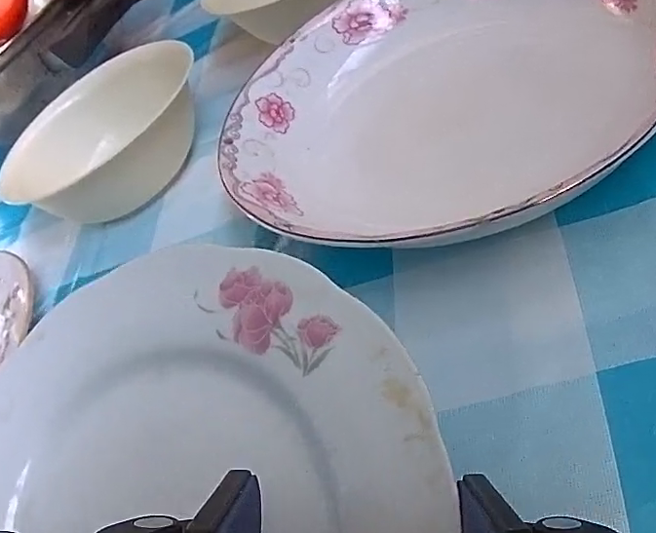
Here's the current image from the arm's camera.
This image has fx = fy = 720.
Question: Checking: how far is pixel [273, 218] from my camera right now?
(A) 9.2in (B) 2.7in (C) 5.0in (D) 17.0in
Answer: (A)

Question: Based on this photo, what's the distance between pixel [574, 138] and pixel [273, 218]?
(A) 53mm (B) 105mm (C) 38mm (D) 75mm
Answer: (B)

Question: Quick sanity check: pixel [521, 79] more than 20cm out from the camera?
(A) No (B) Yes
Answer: (B)

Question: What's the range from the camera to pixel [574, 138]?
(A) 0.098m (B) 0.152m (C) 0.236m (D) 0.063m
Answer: (C)

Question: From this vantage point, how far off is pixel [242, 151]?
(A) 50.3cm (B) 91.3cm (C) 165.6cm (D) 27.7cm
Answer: (D)

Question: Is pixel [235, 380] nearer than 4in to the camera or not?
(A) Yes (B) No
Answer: (B)

